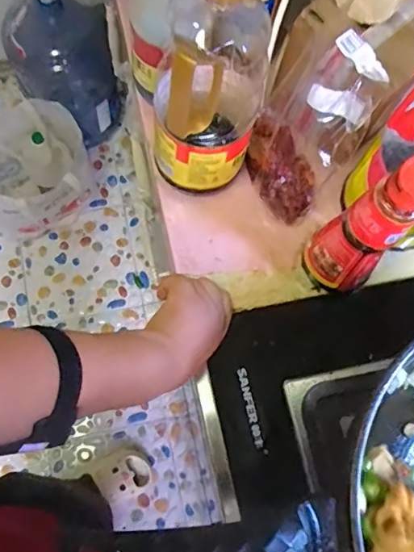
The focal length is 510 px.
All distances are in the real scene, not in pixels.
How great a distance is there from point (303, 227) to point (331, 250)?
0.085 meters

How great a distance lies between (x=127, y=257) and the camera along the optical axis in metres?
1.366

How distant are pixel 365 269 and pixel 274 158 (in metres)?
0.148

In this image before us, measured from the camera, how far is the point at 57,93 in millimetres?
1281

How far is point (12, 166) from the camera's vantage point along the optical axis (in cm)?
125.9

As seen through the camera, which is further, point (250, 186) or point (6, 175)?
point (6, 175)

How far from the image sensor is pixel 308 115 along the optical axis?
1.787ft

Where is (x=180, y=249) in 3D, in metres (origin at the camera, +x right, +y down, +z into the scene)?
(-0.031, -0.028, 0.552)

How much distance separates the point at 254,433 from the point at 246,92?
32.4 cm

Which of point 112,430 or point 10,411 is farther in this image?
point 112,430

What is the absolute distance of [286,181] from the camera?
0.545 metres

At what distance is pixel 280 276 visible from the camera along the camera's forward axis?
55.1 centimetres

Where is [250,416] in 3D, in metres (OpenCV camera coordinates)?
(0.042, 0.142, 0.519)

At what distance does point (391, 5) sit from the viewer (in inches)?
18.15

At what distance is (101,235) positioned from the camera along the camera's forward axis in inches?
53.76

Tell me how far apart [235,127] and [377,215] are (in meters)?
0.147

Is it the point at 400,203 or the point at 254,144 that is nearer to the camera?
the point at 400,203

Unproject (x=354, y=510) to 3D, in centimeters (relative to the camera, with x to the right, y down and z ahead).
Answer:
(9.8, 15.8, 34.8)

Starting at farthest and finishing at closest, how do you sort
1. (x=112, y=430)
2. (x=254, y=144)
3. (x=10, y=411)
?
(x=112, y=430) > (x=254, y=144) > (x=10, y=411)

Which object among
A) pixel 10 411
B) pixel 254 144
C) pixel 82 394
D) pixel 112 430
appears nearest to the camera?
pixel 10 411

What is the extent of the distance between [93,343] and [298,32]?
344 millimetres

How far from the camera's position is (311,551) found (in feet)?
1.101

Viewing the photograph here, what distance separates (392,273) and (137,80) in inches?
13.89
